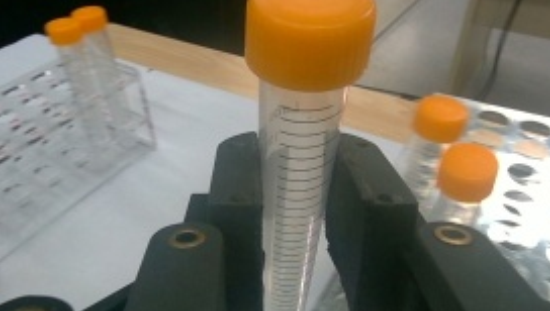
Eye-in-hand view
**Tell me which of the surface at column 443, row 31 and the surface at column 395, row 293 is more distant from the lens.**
The surface at column 443, row 31 is further.

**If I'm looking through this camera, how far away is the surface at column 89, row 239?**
Approximately 297 mm.

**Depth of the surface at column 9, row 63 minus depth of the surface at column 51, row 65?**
It's 158 mm deeper.

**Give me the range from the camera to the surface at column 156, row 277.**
Somewhere near 62 mm.

